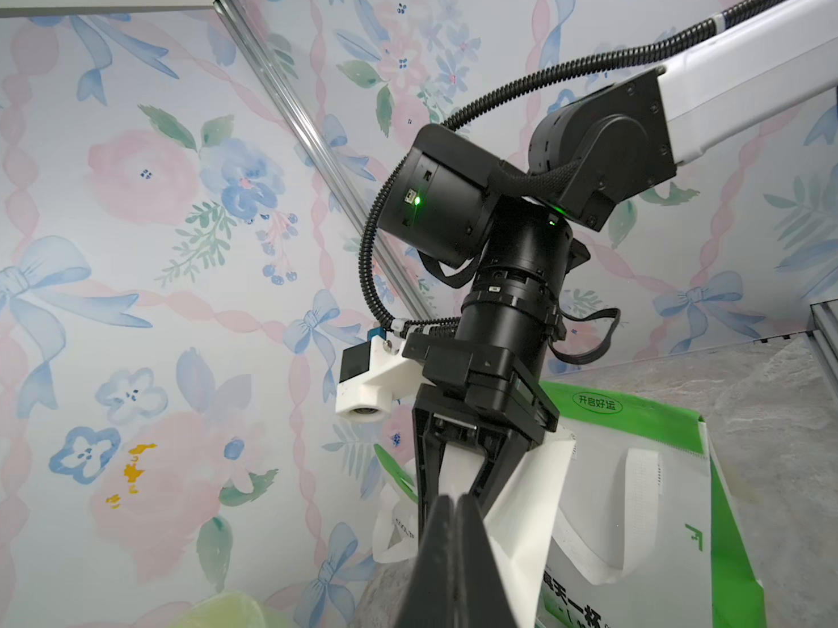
TCP lateral offset to the green-and-white bag at (647, 558) = 161 millimeters to the right
forward reach from the jaw tips to the green-and-white bag at (647, 558) = 129 millimeters
